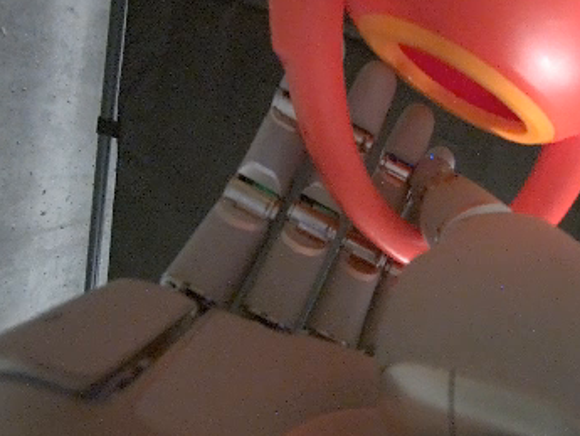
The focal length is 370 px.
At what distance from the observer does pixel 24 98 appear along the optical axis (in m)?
0.58

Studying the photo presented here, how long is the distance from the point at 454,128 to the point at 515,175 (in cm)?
12.0

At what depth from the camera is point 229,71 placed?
1.950 feet

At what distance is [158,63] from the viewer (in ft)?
2.00

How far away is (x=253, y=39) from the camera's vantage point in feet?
1.91

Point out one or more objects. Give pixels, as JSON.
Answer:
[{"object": "can", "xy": [528, 19]}]

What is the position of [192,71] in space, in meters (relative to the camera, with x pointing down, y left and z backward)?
(-0.194, 0.133, -0.603)

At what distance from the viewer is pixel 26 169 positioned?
1.959 feet

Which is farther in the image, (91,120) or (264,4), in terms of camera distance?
(91,120)

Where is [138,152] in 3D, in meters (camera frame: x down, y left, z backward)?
(-0.088, 0.219, -0.635)

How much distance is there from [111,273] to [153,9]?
14.74 inches

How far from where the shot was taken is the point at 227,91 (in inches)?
23.57

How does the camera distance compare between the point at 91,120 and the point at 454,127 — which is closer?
the point at 454,127

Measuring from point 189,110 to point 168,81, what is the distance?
0.04 metres

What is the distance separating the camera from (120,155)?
2.108ft

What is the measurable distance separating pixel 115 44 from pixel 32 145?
17.2cm

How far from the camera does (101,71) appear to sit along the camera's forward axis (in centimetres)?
67.6
